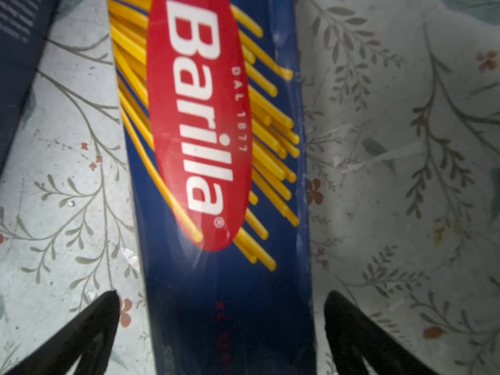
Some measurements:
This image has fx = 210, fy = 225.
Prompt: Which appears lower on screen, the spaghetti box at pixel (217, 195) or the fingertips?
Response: The fingertips are lower in the picture.

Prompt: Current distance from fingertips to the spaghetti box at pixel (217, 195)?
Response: Around 2.1 inches to the spaghetti box at pixel (217, 195).

